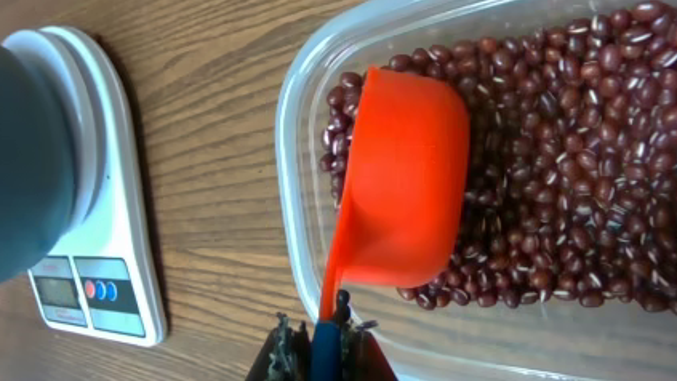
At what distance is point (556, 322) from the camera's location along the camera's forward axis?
0.656 ft

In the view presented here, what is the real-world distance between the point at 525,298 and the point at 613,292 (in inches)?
1.07

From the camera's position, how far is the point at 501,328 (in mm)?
213

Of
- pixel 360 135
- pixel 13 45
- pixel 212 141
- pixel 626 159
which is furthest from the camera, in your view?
pixel 13 45

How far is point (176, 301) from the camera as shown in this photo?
33.9 cm

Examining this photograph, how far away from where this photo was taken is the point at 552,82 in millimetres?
160

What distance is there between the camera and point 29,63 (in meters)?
0.32

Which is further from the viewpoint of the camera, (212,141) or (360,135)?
(212,141)

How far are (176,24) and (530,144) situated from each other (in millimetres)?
227

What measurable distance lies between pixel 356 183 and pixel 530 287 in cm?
8.3

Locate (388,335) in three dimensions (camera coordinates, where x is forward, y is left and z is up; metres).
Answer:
(0.246, -0.023, -0.068)

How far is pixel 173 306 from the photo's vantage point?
341 millimetres

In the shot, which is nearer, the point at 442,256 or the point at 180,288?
the point at 442,256

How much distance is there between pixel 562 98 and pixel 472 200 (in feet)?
0.14

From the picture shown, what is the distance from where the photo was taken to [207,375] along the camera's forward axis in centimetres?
33.0

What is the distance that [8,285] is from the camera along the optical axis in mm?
491

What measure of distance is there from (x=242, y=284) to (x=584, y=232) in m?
0.19

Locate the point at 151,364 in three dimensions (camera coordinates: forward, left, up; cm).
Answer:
(36.6, 13.1, -12.1)

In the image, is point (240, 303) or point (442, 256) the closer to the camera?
point (442, 256)

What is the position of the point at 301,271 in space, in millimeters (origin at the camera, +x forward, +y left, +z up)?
(173, 12, -27)

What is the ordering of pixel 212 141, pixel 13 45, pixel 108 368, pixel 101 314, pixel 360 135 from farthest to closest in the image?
pixel 108 368 → pixel 101 314 → pixel 13 45 → pixel 212 141 → pixel 360 135

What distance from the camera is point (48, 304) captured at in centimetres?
41.1

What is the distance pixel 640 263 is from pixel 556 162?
39 millimetres
